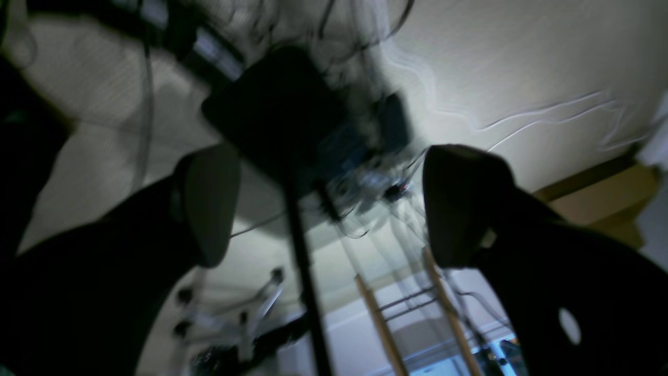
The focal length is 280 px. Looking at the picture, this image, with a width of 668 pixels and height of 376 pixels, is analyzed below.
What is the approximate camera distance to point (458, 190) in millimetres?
73

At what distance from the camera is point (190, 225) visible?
68 mm

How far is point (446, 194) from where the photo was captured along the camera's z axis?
0.080 metres
